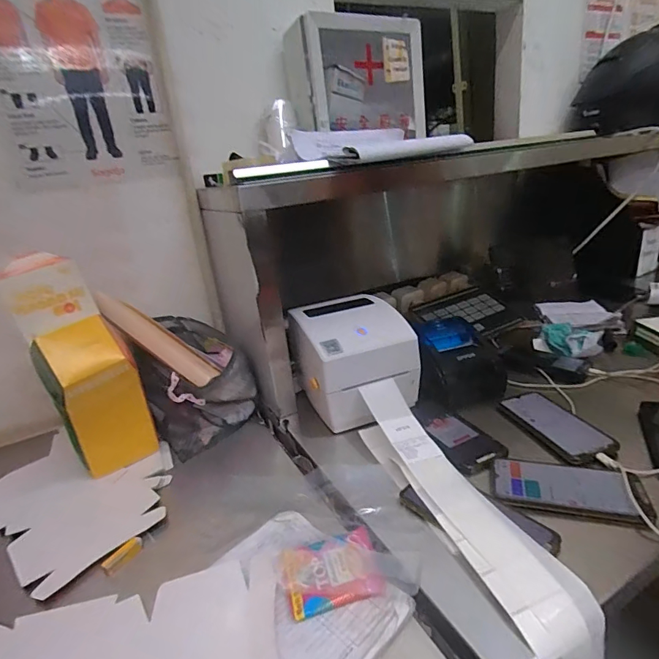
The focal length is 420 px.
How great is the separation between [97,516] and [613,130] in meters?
1.613

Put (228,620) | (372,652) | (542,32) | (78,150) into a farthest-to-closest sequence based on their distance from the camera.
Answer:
(542,32)
(78,150)
(228,620)
(372,652)

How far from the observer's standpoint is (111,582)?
0.499 meters

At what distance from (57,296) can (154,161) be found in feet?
1.135

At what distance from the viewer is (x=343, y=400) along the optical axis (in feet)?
2.200

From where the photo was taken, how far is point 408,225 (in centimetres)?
131.4

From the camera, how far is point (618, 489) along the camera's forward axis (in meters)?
0.506

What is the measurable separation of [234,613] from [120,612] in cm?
12.7

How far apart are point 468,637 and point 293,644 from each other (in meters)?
0.164

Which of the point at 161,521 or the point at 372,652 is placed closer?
the point at 372,652

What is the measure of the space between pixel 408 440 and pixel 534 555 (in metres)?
0.207

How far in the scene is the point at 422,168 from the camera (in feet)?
4.066

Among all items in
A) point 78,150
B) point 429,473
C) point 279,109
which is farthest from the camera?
point 279,109

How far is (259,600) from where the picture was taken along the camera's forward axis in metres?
0.447

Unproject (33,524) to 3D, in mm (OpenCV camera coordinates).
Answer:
(-424, 280, 605)

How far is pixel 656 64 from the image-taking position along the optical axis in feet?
3.874

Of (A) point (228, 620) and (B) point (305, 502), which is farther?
(B) point (305, 502)

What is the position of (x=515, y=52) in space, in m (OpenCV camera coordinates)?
(0.531, -0.789, 1.203)

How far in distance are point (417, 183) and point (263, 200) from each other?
763mm

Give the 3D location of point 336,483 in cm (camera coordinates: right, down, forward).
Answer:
(1.0, 21.8, 59.8)

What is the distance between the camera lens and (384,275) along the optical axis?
134.5 centimetres

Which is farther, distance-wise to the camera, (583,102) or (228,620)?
(583,102)

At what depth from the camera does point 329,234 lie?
1222 millimetres
